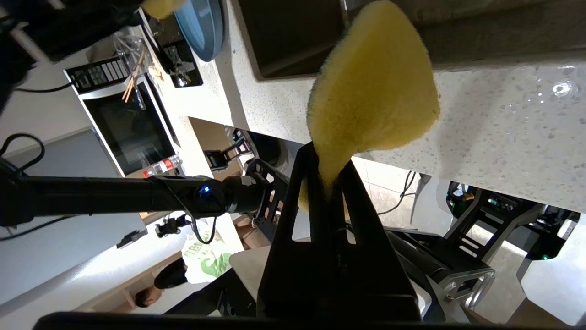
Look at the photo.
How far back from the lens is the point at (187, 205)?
It's 57.1 centimetres away.
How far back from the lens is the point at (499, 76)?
It's 19.5 centimetres away.
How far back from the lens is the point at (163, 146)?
It's 140.5 centimetres away.
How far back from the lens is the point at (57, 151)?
It's 153.2 centimetres away.
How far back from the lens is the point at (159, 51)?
It's 92.3 centimetres away.
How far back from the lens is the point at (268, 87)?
It's 47.1 centimetres away.
